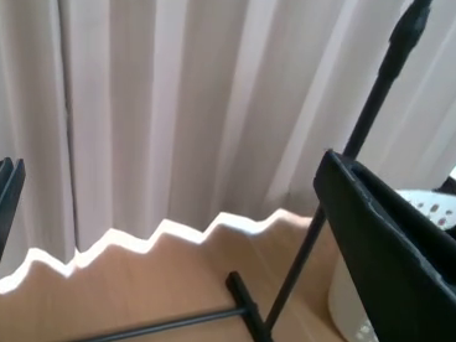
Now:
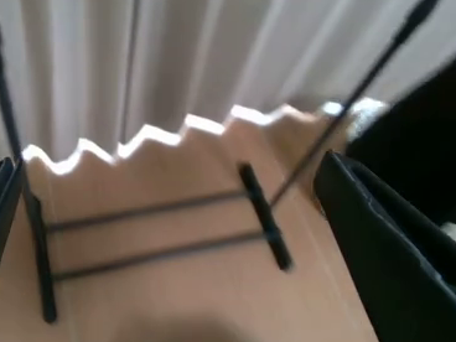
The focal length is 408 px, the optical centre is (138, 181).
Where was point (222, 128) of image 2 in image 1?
[204, 236]
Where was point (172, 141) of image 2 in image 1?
[142, 249]
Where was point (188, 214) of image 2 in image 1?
[162, 341]
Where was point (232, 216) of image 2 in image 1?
[218, 341]
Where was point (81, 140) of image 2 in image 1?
[30, 250]
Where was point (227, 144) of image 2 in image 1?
[210, 253]
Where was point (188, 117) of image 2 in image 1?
[162, 222]
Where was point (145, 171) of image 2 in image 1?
[109, 284]
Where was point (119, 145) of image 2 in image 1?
[76, 252]
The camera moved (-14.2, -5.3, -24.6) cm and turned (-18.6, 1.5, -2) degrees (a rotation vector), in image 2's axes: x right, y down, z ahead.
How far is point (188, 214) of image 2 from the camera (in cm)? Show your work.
Match in image 1: (162, 341)
Lens distortion: small
Without the rotation = (162, 341) rotated by (18.6, -1.5, 2) degrees = (147, 201)
Disparity in x = 147 - 188 = -41 px
Pixels from centre = 147 - 138 = 9 px
Depth = (focal length * move right - pixels from centre * move ahead) / disparity = (408 * (-14.2) - 9 * (-24.6)) / (-41) = (-5793.6 - (-221.4)) / (-41) = -5572.2 / (-41) = 135.9 cm
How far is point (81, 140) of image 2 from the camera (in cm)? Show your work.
Match in image 1: (30, 250)
Lens distortion: small
Without the rotation = (30, 250) rotated by (18.6, -1.5, 2) degrees = (18, 112)
Disparity in x = 18 - 81 = -63 px
Pixels from centre = 18 - 138 = -120 px
Depth = (focal length * move right - pixels from centre * move ahead) / disparity = (408 * (-14.2) - (-120) * (-24.6)) / (-63) = (-5793.6 - 2952) / (-63) = -8745.6 / (-63) = 138.8 cm
